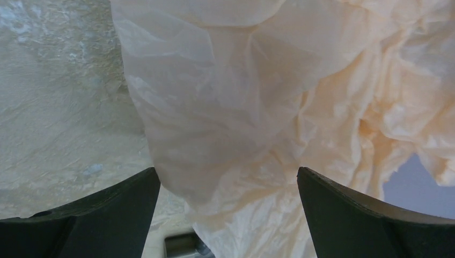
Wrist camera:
gripper axis vs the plastic bag near x=280, y=85: inside 28 millimetres?
No
How far is the plastic bag near x=280, y=85 from me, looking through this camera?
Around 145 millimetres
